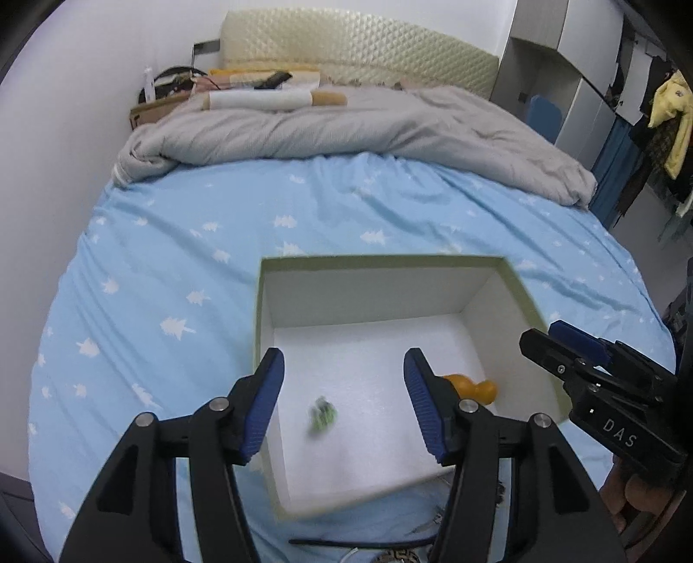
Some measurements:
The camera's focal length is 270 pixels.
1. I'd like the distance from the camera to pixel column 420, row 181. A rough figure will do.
51cm
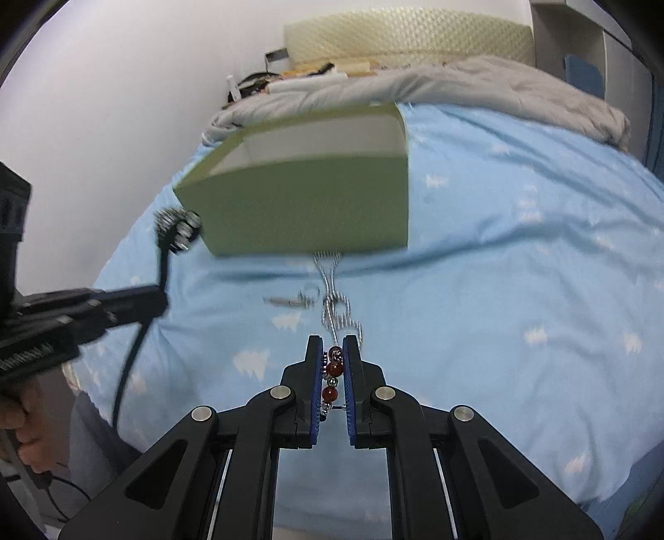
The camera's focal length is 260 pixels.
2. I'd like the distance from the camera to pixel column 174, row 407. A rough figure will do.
18cm
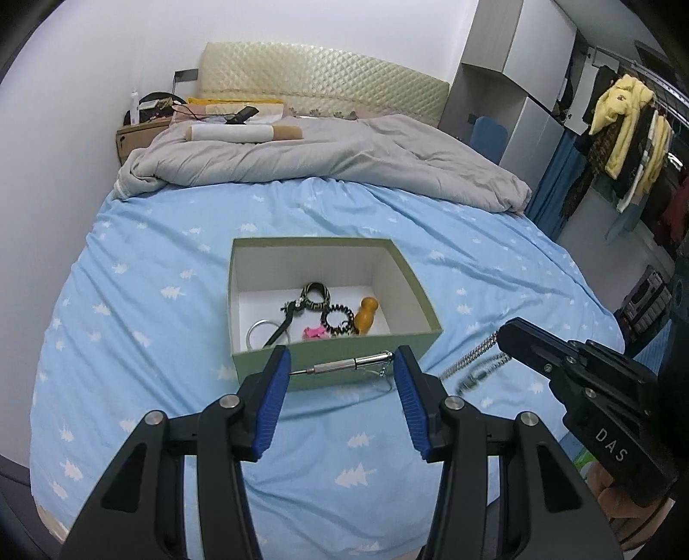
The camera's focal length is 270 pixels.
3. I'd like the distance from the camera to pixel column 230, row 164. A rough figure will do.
61cm
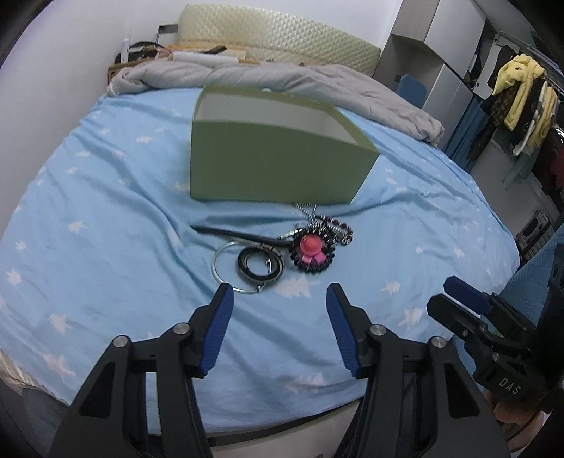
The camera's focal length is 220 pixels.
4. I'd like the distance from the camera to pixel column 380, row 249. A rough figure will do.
28cm
